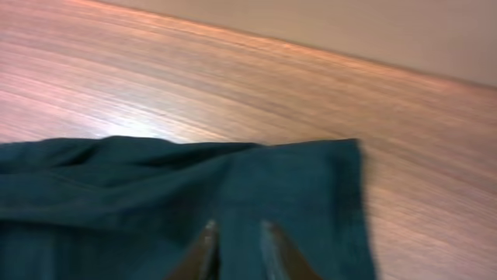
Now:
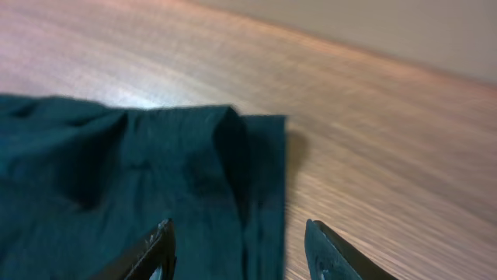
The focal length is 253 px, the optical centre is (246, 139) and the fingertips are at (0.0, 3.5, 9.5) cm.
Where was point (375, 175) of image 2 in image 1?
[436, 181]
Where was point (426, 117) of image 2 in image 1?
[469, 125]
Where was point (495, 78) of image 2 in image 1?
out of view
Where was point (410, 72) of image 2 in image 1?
[448, 86]
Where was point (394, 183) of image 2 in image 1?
[455, 186]
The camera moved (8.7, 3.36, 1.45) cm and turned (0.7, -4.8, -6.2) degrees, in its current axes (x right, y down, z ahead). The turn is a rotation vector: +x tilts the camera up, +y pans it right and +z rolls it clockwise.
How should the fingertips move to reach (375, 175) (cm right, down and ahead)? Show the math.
Match in image 1: (436, 181)
Lens distortion: small
Corrected for the turn = (436, 181) rotated by (-0.7, 4.8, 6.2) degrees = (466, 210)
Parallax in x = 466 − 375 = 91 px
Pixels from centre = 466 − 246 = 220 px
Depth = (focal length × move right − pixels from centre × move ahead) / parallax = (253 × 8.7 − 220 × 1.45) / 91 = (2201.1 − 319) / 91 = 1882.1 / 91 = 20.7 cm
Right of the camera ≈ 10.7 cm
Down from the camera ≈ 3.0 cm
Offset = (right, down, depth) − fingertips = (10.7, 3.0, 20.7) − (0.0, 3.5, 9.5) = (10.7, -0.5, 11.2) cm
Is that point where the fingertips would close? no
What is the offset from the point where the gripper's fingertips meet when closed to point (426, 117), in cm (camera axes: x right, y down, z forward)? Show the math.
Match in image 1: (469, 125)
Lens distortion: small
Corrected for the turn = (469, 125) rotated by (-0.7, 4.8, 6.2) degrees = (510, 154)
Parallax in x = 510 − 426 = 84 px
Pixels from centre = 510 − 246 = 264 px
Depth = (focal length × move right − pixels from centre × move ahead) / parallax = (253 × 8.7 − 264 × 1.45) / 84 = (2201.1 − 382.8) / 84 = 1818.3 / 84 = 21.6 cm
Right of the camera ≈ 15.6 cm
Down from the camera ≈ -1.9 cm
Offset = (right, down, depth) − fingertips = (15.6, -1.9, 21.6) − (0.0, 3.5, 9.5) = (15.6, -5.4, 12.1) cm
Is that point where the fingertips would close? no
